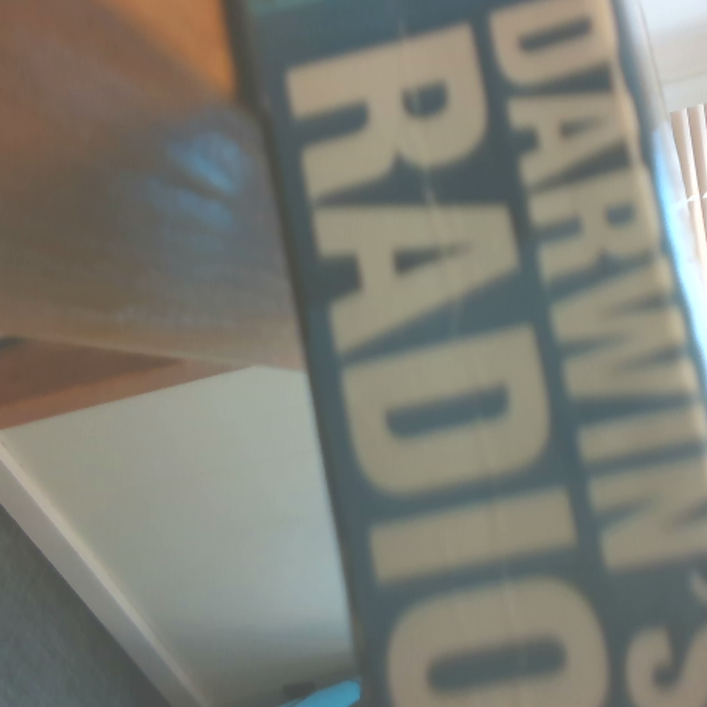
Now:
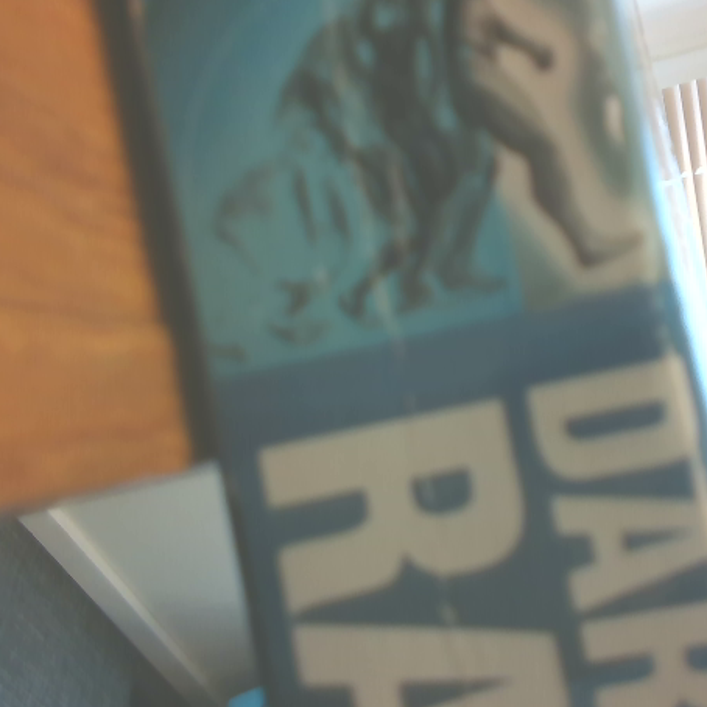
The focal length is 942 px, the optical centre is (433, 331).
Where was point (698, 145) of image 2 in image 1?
[706, 169]
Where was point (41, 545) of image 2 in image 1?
[49, 564]
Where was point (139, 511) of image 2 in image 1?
[148, 531]
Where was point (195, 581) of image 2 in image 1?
[201, 604]
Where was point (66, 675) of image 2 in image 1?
[70, 695]
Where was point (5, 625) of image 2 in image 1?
[12, 642]
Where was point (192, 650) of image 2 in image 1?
[196, 674]
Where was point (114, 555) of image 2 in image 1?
[122, 575]
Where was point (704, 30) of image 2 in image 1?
out of view
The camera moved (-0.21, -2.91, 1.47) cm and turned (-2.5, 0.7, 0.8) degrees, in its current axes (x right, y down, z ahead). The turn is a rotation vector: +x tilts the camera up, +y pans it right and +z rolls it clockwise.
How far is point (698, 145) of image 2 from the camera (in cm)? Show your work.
In image 1: (706, 169)
Lens distortion: small
Corrected for the turn = (706, 169) rotated by (2.5, -0.7, -0.8) degrees = (693, 123)
Disparity in y = 123 - 145 = -22 px
Pixels from centre = 123 - 331 = -208 px
Depth = (focal length * move down - pixels from centre * move ahead) / disparity = (942 * (-2.91) - (-208) * 1.47) / (-22) = (-2741.22 - (-305.76)) / (-22) = -2435.46 / (-22) = 110.7 cm
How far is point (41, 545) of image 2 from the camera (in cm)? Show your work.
In image 1: (49, 564)
Lens distortion: small
Corrected for the turn = (49, 564) rotated by (2.5, -0.7, -0.8) degrees = (42, 527)
Disparity in y = 527 - 545 = -18 px
Pixels from centre = 527 - 331 = 196 px
Depth = (focal length * move down - pixels from centre * move ahead) / disparity = (942 * (-2.91) - 196 * 1.47) / (-18) = (-2741.22 - 288.12) / (-18) = -3029.34 / (-18) = 168.3 cm
